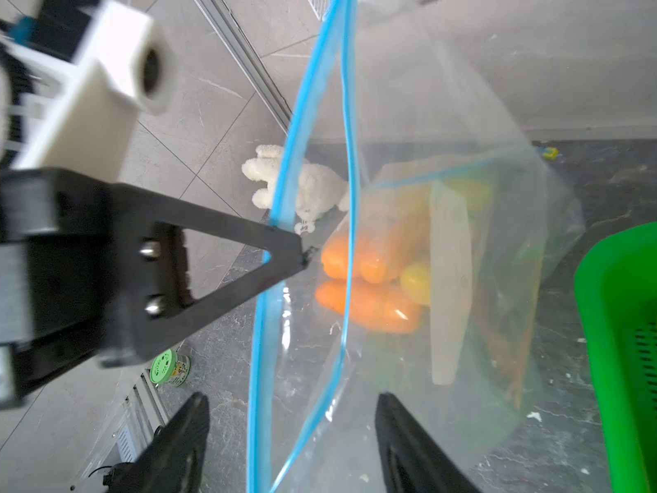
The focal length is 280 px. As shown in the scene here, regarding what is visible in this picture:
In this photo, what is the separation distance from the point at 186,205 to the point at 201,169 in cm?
61.9

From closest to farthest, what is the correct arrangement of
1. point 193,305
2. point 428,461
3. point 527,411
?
point 428,461, point 193,305, point 527,411

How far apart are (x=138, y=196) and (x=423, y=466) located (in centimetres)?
11.8

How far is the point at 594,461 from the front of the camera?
281 mm

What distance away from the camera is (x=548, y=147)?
0.447 metres

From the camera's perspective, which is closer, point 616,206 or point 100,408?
point 616,206

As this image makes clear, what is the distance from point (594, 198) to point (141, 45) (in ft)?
1.615

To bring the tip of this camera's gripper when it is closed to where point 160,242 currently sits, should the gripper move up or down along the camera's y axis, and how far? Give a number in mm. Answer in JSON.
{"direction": "up", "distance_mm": 53}

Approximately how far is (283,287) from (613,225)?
1.388 ft

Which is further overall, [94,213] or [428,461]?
[94,213]

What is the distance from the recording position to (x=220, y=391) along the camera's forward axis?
50.7 centimetres

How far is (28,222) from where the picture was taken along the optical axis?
70mm

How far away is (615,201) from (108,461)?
38.53 inches

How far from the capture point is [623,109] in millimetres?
410

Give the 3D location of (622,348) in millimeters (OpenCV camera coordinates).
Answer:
(275, 90, 298)

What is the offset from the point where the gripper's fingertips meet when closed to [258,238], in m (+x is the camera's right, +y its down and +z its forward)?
(-0.021, -0.054, 0.025)

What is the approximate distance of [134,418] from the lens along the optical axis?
0.576 metres

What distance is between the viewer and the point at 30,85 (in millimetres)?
95

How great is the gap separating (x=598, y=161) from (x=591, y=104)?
7.8cm

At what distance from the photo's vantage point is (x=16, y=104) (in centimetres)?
9.6

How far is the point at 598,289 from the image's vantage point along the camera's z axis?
0.263 metres

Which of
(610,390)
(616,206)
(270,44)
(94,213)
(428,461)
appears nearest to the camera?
(428,461)

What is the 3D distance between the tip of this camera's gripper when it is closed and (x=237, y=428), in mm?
454

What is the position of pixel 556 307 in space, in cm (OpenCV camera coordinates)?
(25.6, 6.5, 34.8)

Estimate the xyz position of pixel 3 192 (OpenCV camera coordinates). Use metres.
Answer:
(-0.094, -0.015, 0.068)

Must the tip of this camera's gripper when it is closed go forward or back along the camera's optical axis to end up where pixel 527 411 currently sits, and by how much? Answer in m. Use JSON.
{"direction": "forward", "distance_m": 0.221}

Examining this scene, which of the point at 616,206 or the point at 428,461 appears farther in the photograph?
the point at 616,206
